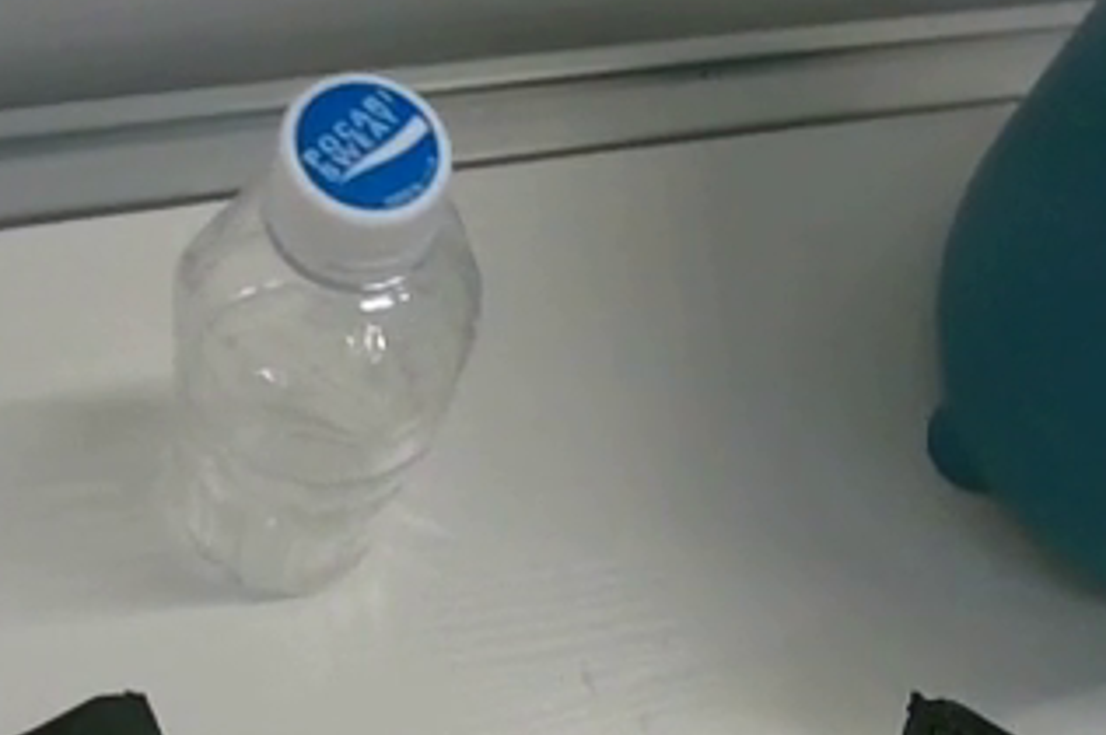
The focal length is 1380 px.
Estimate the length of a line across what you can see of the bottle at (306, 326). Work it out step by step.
Physical span ≈ 6.0 cm
Opposite edges: (188, 255), (442, 409)
Span in the image = √((442 - 188)² + (409 - 255)²) = 297 px
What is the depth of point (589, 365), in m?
0.46
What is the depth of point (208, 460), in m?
0.33
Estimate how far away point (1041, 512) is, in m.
0.42
